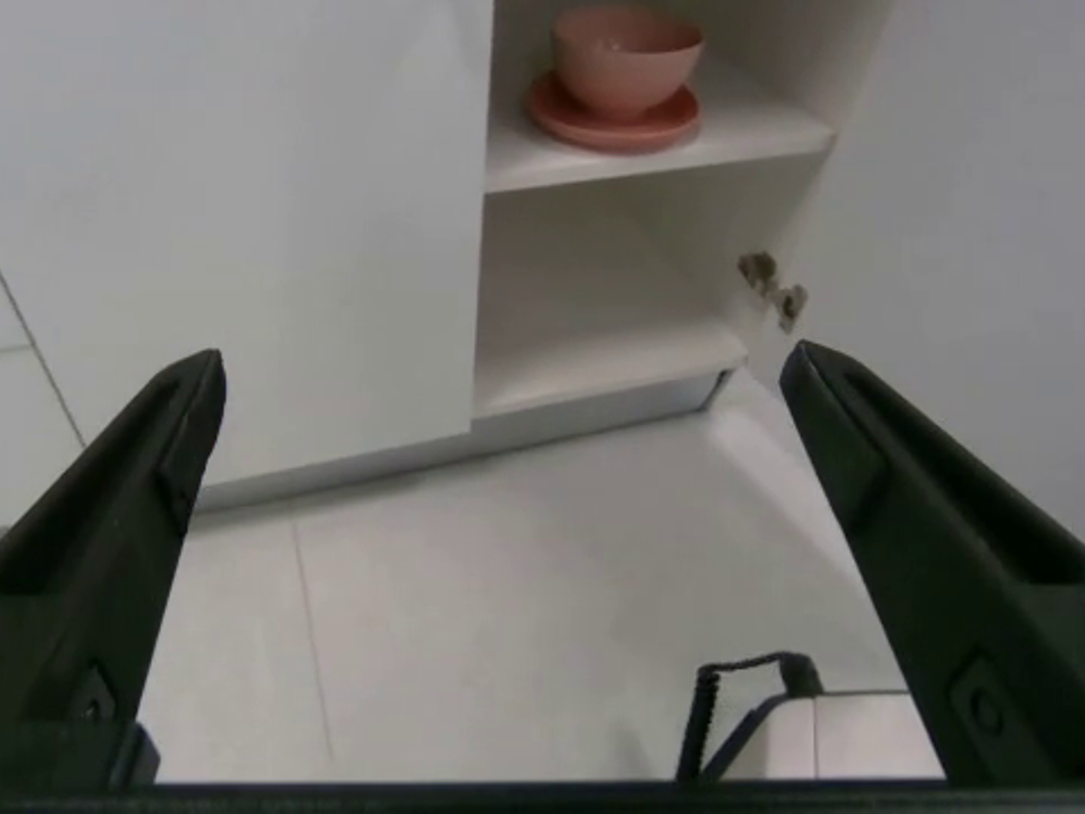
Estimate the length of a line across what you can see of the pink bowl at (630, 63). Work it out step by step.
Actual size ≈ 12.6 cm
Opposite edges: (557, 63), (695, 63)
Apparent size = 695 - 557 = 138 px
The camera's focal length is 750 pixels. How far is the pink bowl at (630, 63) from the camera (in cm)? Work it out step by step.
Distance = focal length * actual size / apparent size = 750 * 12.6 / 138 = 68.5 cm
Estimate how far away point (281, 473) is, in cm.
85.2
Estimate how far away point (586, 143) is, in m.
0.689
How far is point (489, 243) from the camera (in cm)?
104.0
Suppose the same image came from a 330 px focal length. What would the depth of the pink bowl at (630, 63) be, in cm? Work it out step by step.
Distance = focal length * actual size / apparent size = 330 * 12.6 / 138 = 30.1 cm
